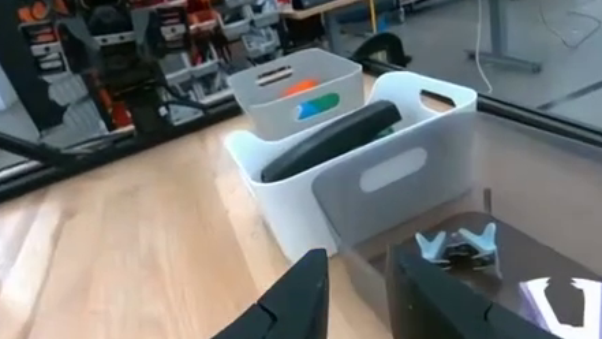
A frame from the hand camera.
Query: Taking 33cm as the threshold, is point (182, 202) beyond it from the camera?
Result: Yes
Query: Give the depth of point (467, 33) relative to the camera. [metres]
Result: I'd say 3.882m.
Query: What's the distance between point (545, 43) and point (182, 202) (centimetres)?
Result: It's about 338.1cm.
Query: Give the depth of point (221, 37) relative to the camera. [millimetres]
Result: Roughly 2305mm.
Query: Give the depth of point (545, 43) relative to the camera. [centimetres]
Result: Maybe 314.7cm.
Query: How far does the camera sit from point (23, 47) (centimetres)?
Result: Its depth is about 49.5cm.
